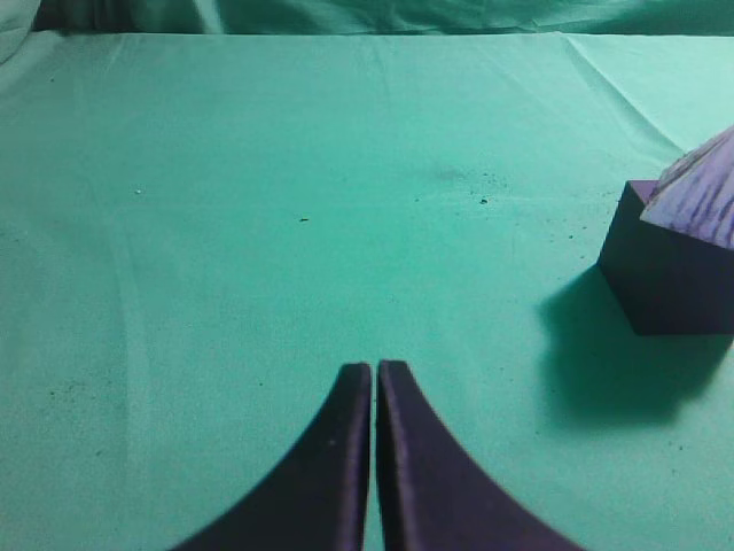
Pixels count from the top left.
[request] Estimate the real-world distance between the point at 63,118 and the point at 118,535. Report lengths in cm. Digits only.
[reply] 39
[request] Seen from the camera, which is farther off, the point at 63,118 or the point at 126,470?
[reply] point at 63,118
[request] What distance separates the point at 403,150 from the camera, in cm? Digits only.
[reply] 47
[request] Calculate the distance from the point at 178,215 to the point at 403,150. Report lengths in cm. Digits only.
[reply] 19
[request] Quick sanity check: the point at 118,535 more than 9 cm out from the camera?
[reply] yes
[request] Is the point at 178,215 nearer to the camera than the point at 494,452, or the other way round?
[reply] point at 494,452
